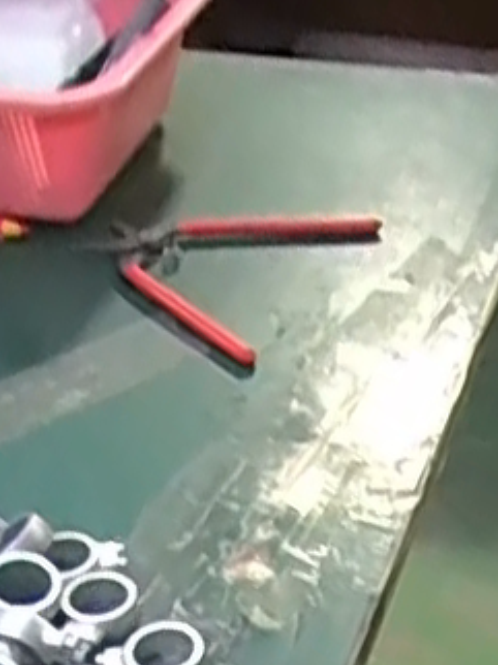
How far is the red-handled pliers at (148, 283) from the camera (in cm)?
61.7
